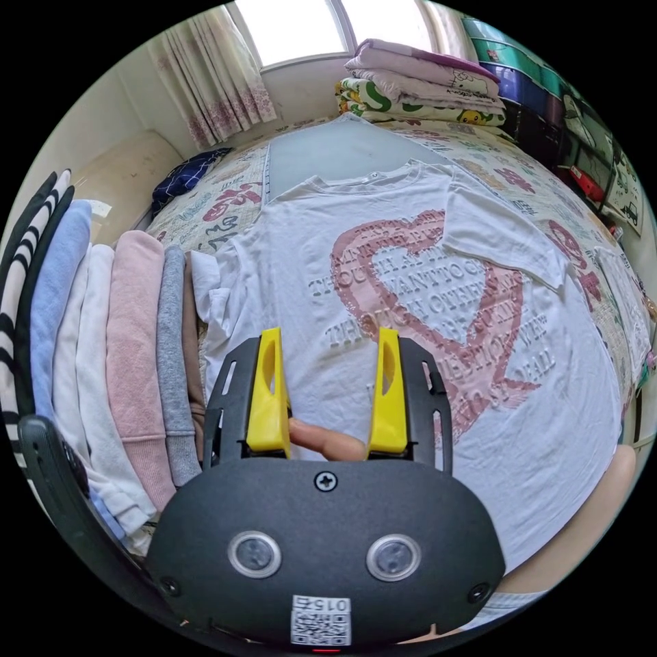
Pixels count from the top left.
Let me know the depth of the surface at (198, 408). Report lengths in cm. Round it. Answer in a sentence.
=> In this image, the depth of the surface at (198, 408) is roughly 42 centimeters.
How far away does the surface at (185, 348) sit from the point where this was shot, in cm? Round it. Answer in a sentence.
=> From the lens, the surface at (185, 348) is about 46 centimeters away.
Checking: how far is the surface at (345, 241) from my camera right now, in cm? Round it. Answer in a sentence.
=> The distance from the camera to the surface at (345, 241) is 51 centimeters.
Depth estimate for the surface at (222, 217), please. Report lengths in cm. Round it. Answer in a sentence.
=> The camera is separated from the surface at (222, 217) by 79 centimeters.
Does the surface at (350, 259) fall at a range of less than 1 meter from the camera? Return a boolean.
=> True
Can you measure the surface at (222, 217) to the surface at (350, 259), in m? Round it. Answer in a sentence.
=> The segment joining the surface at (222, 217) and the surface at (350, 259) has a length of 0.81 meters.
